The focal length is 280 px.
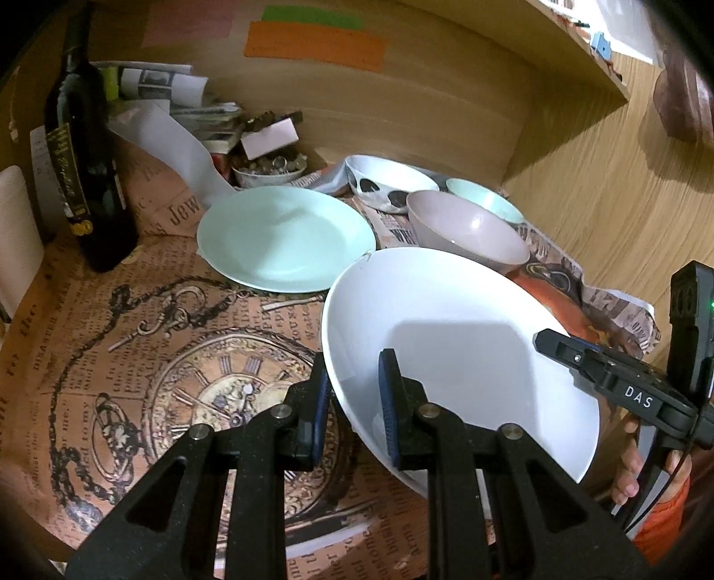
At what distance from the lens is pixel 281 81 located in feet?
1.01

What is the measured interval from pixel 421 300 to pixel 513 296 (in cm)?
9.0

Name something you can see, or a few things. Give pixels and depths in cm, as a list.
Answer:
- paper-covered tabletop (134,357): 14.0 cm
- mint plate (286,237): 27.9 cm
- white plate (464,353): 17.4 cm

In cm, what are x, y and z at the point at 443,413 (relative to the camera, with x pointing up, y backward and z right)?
(-4.0, -7.6, 2.7)

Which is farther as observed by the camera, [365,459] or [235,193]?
[235,193]

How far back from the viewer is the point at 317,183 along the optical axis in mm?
354

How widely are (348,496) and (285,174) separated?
0.34 meters

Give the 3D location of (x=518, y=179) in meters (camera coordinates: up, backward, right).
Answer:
(0.216, -0.449, 0.325)

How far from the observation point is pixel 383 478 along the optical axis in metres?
0.13

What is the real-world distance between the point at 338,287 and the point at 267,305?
0.09m

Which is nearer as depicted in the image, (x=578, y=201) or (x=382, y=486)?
(x=382, y=486)

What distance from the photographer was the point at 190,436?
0.06 metres

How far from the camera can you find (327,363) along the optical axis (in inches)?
4.27

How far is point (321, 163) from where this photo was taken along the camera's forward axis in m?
0.42

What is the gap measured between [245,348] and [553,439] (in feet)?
0.70

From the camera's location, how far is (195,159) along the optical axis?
0.784ft

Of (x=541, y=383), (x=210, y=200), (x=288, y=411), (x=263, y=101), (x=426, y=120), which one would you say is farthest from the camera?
(x=426, y=120)

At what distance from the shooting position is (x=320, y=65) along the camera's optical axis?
0.30 metres
